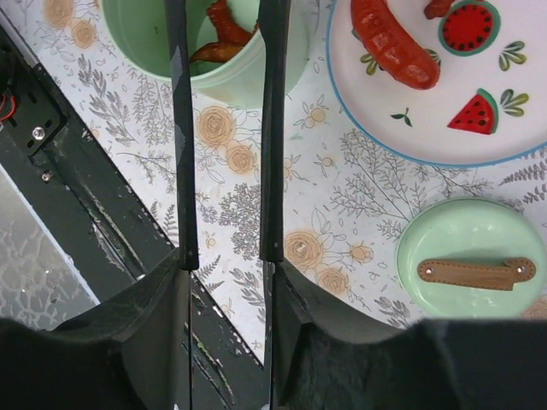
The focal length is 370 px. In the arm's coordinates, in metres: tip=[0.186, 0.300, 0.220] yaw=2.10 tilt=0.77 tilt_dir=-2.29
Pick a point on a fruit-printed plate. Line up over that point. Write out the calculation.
Fruit-printed plate: at (505, 102)
Spot straight below the gripper: (294, 195)
Error right in the picture ≈ 0.163 m
Error up in the picture ≈ 0.078 m
Picture right, in the arm's axes = (cos(yaw), sin(yaw)) = (cos(2.10), sin(2.10)) = (-0.505, 0.863)
Picture up, in the arm's axes = (-sin(yaw), cos(yaw)) = (-0.863, -0.505)
Move = error right × picture right + error up × picture up = 0.163 × (-0.505, 0.863) + 0.078 × (-0.863, -0.505) = (-0.150, 0.101) m
Target = tip + move = (0.186, 0.300) + (-0.150, 0.101) = (0.036, 0.401) m
Distance to move = √((-0.150)² + 0.101²) = 0.181 m
Lined up to begin with (within 0.02 m)? 0.181 ≥ 0.02, so no
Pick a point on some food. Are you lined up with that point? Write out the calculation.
Food: at (394, 49)
Spot straight below the gripper: (294, 195)
Error right in the picture ≈ 0.078 m
Error up in the picture ≈ 0.118 m
Picture right, in the arm's axes = (cos(yaw), sin(yaw)) = (cos(2.10), sin(2.10)) = (-0.505, 0.863)
Picture up, in the arm's axes = (-sin(yaw), cos(yaw)) = (-0.863, -0.505)
Move = error right × picture right + error up × picture up = 0.078 × (-0.505, 0.863) + 0.118 × (-0.863, -0.505) = (-0.141, 0.008) m
Target = tip + move = (0.186, 0.300) + (-0.141, 0.008) = (0.045, 0.308) m
Distance to move = √((-0.141)² + 0.008²) = 0.141 m
Lined up (within 0.02 m)? 0.141 ≥ 0.02, so no
